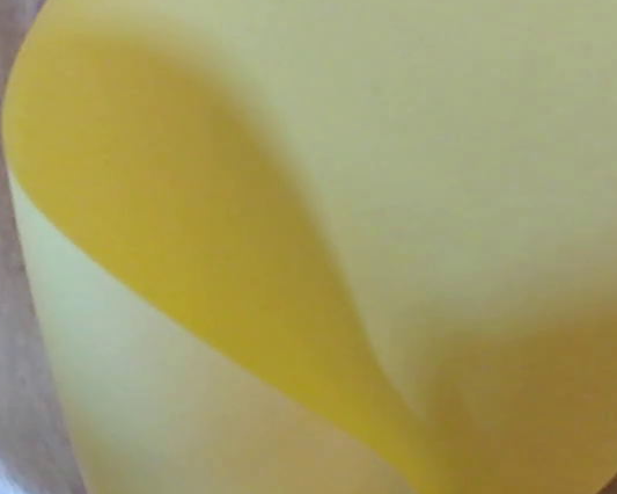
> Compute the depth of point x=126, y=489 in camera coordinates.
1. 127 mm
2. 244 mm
1
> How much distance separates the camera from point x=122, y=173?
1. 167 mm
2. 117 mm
2
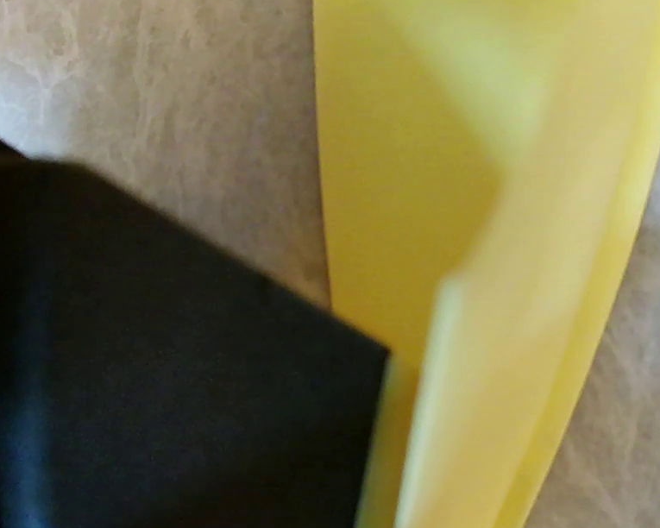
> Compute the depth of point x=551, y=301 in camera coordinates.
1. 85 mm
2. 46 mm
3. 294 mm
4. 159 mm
1
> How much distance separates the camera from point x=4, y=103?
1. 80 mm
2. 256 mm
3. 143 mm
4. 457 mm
3
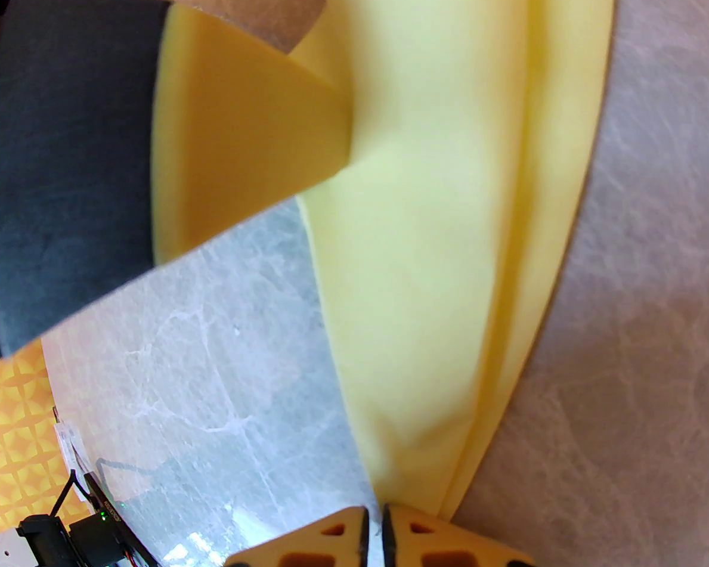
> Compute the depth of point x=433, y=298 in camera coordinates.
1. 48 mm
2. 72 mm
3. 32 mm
2
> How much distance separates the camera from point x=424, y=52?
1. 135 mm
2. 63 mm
2
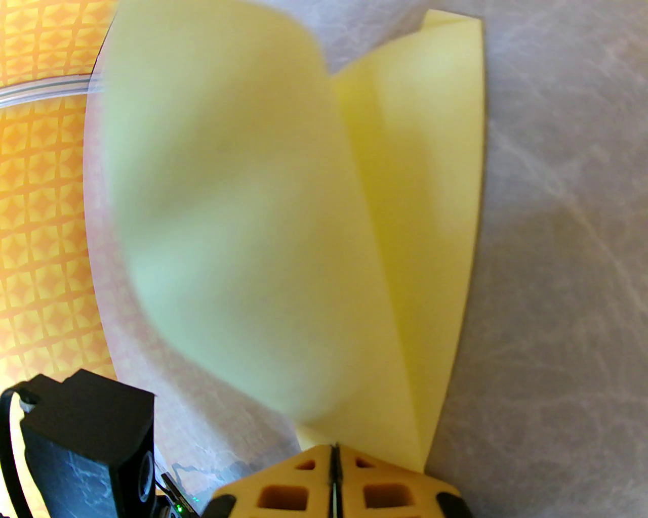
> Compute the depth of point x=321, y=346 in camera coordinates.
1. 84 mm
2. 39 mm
1
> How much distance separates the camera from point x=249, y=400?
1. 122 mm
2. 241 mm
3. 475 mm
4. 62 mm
1
